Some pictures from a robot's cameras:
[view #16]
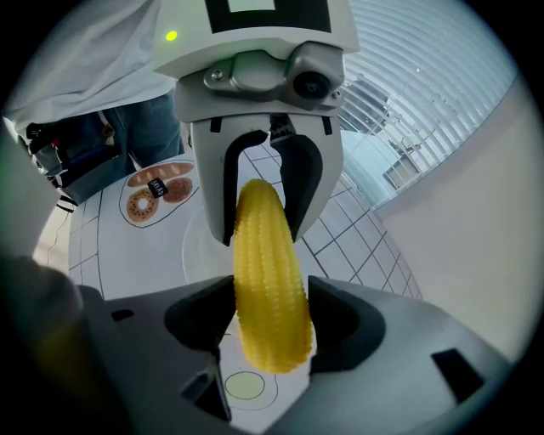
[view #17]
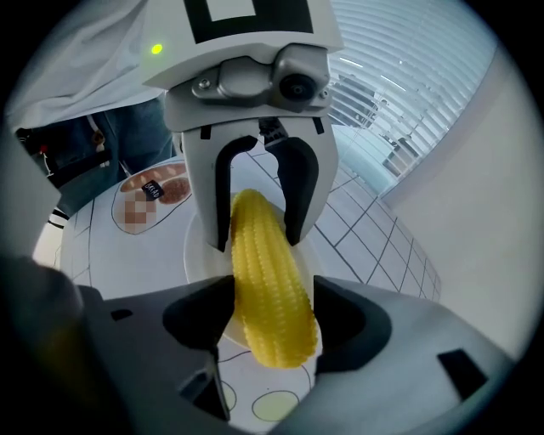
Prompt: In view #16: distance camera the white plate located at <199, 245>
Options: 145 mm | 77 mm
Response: 145 mm

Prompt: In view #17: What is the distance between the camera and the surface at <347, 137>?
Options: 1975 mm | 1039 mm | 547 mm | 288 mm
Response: 288 mm

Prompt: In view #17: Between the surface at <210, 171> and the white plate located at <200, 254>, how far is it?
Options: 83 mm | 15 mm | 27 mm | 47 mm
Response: 83 mm

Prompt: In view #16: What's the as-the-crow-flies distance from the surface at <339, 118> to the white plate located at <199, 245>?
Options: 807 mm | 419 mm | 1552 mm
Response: 419 mm

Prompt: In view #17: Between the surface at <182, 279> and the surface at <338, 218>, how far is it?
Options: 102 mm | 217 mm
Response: 217 mm

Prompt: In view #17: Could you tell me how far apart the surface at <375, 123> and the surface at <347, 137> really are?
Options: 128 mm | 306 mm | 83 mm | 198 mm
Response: 83 mm

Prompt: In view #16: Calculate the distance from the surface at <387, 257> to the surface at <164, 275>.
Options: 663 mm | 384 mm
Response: 384 mm

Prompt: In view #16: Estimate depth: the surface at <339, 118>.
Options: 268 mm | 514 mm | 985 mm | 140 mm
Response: 268 mm

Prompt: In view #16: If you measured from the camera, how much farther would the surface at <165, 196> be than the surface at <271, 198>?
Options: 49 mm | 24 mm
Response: 49 mm

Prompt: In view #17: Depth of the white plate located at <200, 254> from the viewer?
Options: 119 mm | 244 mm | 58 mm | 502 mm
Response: 119 mm

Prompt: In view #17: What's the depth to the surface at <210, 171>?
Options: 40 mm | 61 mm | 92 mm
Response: 92 mm

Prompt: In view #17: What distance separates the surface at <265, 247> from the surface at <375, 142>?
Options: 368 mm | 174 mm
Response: 368 mm

